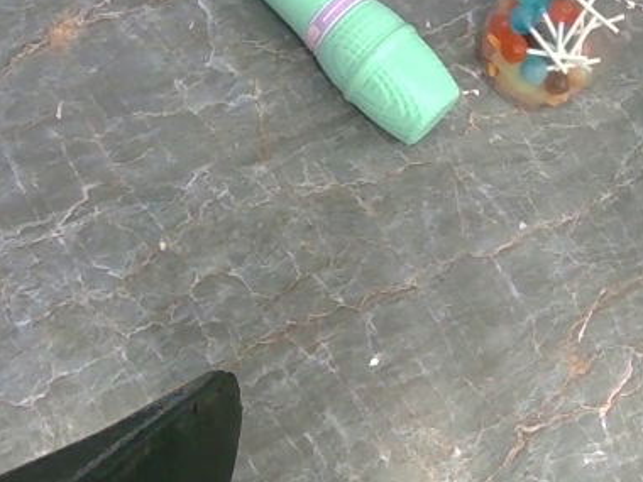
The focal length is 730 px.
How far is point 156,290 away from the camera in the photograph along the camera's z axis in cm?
33.1

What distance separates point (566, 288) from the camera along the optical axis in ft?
1.197

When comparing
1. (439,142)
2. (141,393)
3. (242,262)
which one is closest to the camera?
(141,393)

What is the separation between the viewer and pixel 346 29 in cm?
33.4

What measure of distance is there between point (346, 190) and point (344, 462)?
0.127 metres

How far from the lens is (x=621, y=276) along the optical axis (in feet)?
1.220

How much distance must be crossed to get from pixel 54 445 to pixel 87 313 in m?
0.054

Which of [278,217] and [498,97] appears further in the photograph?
[498,97]

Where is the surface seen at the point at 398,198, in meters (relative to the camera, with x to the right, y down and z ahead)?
(0.039, -0.021, 0.361)

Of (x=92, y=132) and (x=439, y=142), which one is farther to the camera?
(x=439, y=142)

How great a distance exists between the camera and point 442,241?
359 millimetres

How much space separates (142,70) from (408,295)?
15.7cm

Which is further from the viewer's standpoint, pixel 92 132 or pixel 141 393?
pixel 92 132

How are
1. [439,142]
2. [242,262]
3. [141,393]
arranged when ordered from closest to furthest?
[141,393] → [242,262] → [439,142]

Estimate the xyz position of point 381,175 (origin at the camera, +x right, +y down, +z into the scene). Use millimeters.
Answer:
(30, -32, 362)

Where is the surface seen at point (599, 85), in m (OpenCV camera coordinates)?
(0.156, -0.088, 0.398)

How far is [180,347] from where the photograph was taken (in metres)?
0.327

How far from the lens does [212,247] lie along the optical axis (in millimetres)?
340

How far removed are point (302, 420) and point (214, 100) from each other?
15.2 cm

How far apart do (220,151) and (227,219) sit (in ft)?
0.105

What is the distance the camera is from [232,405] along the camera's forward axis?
0.149 metres

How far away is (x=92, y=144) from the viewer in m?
0.342

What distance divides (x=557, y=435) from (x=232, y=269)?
0.577 ft
